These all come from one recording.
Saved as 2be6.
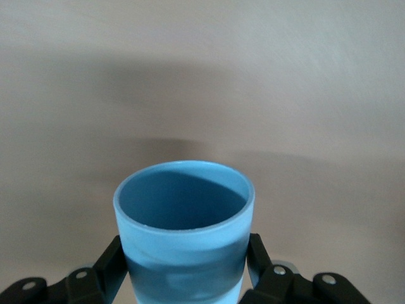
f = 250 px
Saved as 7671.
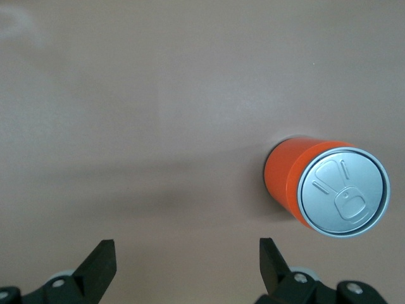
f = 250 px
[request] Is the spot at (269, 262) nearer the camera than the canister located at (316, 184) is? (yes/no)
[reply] Yes.
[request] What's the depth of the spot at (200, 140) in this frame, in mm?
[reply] About 622 millimetres.
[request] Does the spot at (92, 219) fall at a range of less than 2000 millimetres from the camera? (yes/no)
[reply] Yes.
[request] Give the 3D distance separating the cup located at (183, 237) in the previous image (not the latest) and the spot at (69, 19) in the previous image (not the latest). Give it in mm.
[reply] About 201 millimetres.
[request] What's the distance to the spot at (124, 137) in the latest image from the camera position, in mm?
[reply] About 621 millimetres.
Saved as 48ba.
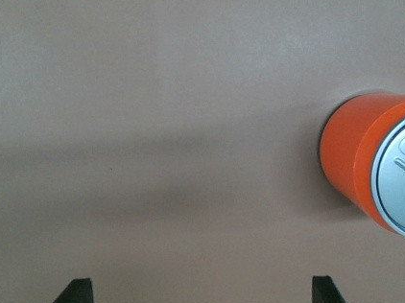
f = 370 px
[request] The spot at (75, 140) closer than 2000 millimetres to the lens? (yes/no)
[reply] Yes.
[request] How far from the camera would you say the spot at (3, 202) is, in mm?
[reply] About 666 millimetres.
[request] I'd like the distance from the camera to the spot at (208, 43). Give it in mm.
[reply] About 594 millimetres.
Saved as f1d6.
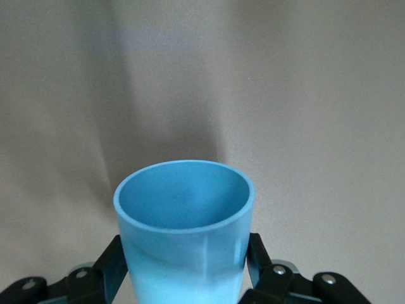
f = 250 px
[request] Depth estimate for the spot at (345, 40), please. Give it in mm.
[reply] About 186 millimetres.
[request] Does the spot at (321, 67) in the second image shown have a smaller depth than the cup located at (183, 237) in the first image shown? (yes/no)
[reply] No.
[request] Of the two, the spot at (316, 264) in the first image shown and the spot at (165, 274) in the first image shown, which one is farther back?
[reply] The spot at (316, 264) in the first image shown.
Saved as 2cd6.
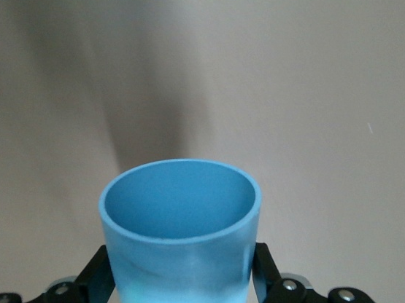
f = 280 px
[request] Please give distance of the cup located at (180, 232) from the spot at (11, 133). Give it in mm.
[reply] About 201 millimetres.
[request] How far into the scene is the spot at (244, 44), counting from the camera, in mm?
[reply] About 268 millimetres.
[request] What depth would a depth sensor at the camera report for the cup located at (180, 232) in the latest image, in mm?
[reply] About 188 millimetres.
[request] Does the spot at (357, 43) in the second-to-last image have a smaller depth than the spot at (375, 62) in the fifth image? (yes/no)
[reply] Yes.
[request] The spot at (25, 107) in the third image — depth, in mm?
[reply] About 633 millimetres.
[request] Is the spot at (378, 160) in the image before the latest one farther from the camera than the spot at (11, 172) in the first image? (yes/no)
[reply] No.
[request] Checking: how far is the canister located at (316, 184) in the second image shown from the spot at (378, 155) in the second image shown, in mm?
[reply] About 322 millimetres.
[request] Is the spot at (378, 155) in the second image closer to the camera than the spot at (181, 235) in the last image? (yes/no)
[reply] No.
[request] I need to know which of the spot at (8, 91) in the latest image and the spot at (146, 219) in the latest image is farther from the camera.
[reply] The spot at (8, 91) in the latest image.
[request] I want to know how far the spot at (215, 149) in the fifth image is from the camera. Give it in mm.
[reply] About 282 millimetres.
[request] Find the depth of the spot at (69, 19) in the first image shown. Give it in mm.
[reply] About 200 millimetres.
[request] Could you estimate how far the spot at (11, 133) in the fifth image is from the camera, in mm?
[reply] About 269 millimetres.
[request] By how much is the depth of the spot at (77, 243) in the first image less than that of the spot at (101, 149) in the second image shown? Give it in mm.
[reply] 340 millimetres.
